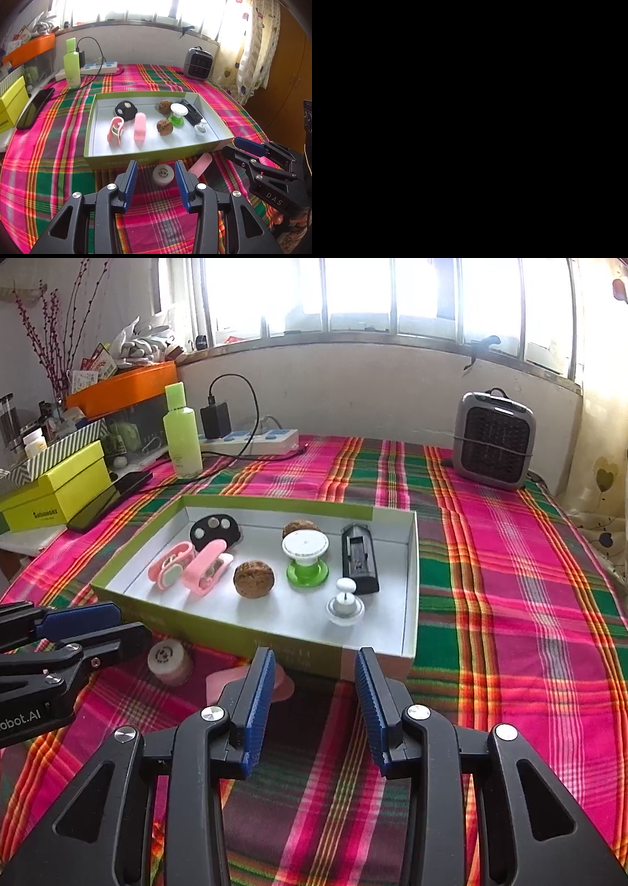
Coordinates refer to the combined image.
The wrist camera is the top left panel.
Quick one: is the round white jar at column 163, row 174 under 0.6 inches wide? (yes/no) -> no
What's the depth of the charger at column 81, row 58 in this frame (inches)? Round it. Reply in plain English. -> Maybe 12 inches.
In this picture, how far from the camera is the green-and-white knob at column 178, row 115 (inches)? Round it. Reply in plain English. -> The depth is 9 inches.
